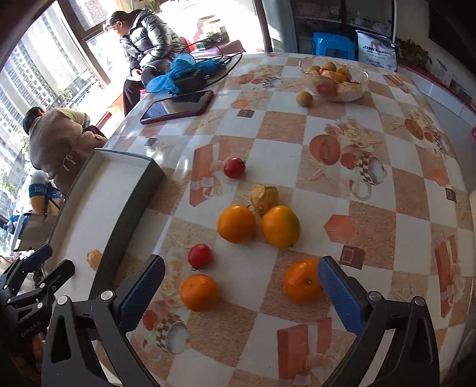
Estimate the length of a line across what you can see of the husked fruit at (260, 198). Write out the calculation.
True size: about 3.0 cm
Edges: (251, 206), (276, 187)
Apparent size = sqrt((276 - 251)^2 + (206 - 187)^2) = 31 px
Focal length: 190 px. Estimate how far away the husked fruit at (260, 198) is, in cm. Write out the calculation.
Depth = focal length * true size / apparent size = 190 * 3.0 / 31 = 18.4 cm
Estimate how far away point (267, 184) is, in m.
0.202
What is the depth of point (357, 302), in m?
0.061
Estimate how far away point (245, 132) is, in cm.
24.5
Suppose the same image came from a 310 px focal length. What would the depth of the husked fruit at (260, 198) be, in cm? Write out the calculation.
Depth = focal length * true size / apparent size = 310 * 3.0 / 31 = 30.0 cm
